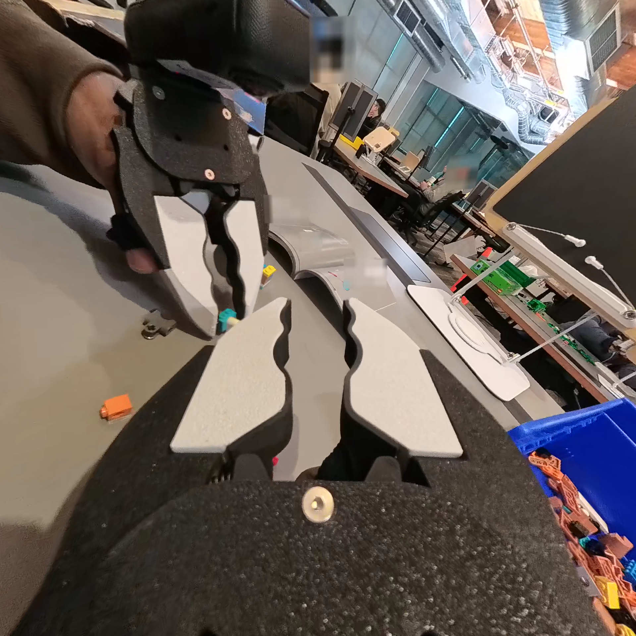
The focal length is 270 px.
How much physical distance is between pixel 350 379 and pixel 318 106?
234.4 centimetres

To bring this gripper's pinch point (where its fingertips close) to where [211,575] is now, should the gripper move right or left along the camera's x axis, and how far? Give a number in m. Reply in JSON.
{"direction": "left", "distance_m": 0.016}

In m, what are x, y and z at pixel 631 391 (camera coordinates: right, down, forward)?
(1.652, 0.386, 1.405)

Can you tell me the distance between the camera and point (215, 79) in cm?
13.1

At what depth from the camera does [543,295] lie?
10.824 feet

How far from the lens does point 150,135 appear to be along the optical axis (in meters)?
0.14

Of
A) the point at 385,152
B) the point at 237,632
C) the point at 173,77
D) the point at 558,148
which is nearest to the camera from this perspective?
the point at 237,632

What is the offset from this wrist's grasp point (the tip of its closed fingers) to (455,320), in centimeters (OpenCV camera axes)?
(23.5, 1.2, 31.2)

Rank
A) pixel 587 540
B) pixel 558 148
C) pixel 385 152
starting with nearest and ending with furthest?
pixel 587 540 < pixel 558 148 < pixel 385 152

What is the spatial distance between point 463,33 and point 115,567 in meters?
7.45

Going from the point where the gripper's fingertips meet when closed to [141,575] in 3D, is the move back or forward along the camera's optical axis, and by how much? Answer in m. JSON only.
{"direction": "back", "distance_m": 0.103}

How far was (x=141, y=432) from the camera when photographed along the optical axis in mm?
65

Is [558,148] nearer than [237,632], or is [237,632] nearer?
[237,632]

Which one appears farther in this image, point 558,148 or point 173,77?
point 558,148

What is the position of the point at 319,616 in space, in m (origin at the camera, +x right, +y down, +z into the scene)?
(0.000, 0.043, 0.038)

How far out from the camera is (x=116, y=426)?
13.4 cm

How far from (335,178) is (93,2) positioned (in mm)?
1308

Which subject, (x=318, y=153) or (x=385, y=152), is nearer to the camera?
(x=318, y=153)

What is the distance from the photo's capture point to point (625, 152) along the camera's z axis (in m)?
0.37

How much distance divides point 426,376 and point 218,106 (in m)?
0.20

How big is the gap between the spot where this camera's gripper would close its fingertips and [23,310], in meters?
0.16

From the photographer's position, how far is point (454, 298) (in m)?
0.49

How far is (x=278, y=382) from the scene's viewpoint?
3.16 inches

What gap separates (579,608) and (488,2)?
7.07 metres

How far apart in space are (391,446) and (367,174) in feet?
8.09

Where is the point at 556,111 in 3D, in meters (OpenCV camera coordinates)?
(4.125, -3.569, 4.611)

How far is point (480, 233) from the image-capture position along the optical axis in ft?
13.30
